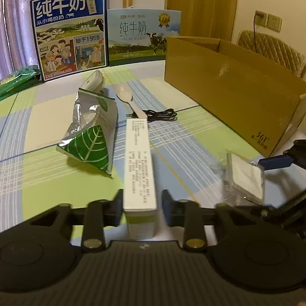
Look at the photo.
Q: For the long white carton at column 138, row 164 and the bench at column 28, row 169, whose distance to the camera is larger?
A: The bench.
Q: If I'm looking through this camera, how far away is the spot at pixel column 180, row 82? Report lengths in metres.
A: 0.402 m from the camera.
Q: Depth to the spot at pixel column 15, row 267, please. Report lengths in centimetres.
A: About 3.5 cm.
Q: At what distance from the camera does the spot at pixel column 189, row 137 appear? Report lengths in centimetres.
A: Depth: 30.1 cm.
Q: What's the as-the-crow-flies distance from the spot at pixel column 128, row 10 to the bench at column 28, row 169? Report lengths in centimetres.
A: It comes to 51.9 cm.
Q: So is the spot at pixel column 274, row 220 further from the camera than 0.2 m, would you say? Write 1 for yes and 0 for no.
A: 0
